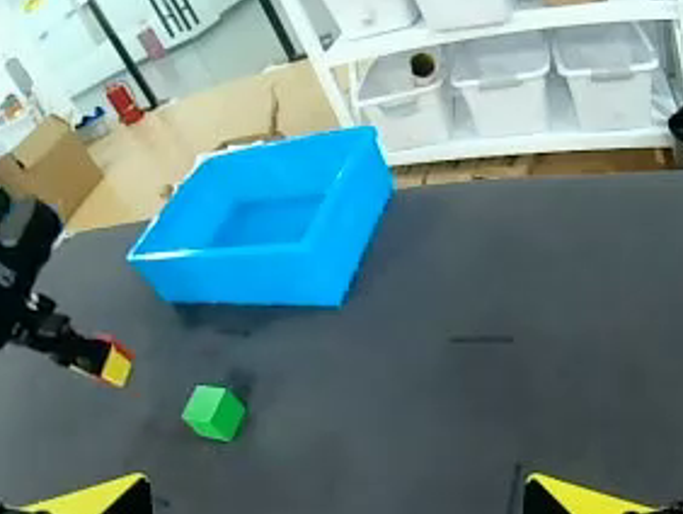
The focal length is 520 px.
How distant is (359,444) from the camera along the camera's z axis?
31.3 cm

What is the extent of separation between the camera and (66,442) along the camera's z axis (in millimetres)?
428

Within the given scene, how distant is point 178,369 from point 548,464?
324mm

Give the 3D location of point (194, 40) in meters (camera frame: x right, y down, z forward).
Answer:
(-1.144, -1.714, 3.656)

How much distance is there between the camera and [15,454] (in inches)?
17.55

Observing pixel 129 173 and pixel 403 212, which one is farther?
pixel 129 173

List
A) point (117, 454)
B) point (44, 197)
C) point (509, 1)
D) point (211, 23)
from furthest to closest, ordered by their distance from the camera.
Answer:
point (211, 23)
point (44, 197)
point (509, 1)
point (117, 454)

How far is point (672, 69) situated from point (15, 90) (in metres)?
4.879

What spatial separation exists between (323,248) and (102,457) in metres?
0.268

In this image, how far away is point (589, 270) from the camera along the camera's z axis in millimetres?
339

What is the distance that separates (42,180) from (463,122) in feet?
8.776

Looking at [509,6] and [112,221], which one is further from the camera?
[112,221]

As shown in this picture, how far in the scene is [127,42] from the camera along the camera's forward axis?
12.322ft

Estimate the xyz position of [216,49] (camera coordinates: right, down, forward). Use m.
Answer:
(-0.964, -1.618, 3.673)

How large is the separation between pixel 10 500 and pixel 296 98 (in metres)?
2.719

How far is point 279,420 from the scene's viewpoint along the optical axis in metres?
0.354

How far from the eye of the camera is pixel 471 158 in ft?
5.504

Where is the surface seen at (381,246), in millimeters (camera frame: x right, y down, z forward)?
(35, -10, 451)

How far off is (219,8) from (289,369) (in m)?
3.706

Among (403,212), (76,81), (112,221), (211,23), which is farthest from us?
(76,81)

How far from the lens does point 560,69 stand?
1291mm

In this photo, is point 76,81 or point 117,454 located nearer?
point 117,454

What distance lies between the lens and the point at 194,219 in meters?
0.559
